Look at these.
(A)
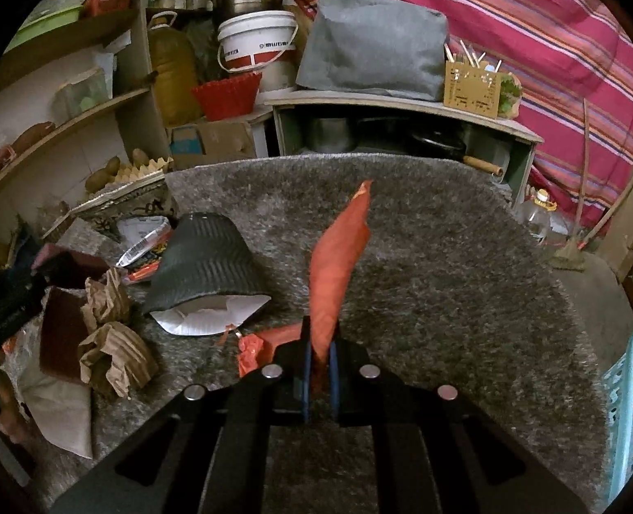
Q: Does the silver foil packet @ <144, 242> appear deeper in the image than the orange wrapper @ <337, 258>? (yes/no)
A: yes
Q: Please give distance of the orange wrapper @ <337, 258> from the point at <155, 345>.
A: 0.148 m
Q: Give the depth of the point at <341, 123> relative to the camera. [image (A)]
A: 0.699 m
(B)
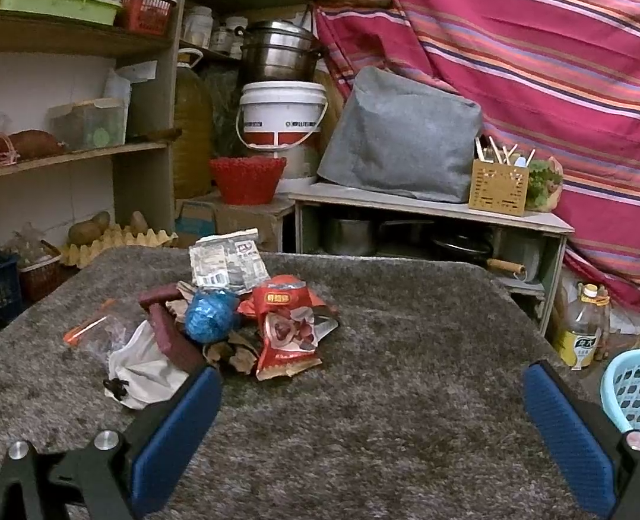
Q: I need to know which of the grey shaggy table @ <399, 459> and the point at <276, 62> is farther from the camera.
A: the point at <276, 62>
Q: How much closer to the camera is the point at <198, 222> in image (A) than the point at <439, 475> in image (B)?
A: 0.058 m
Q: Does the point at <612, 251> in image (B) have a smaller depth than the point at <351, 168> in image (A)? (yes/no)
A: no
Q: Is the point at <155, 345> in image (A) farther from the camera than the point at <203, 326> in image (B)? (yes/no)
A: no
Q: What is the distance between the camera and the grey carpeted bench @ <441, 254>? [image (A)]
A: 0.190 m
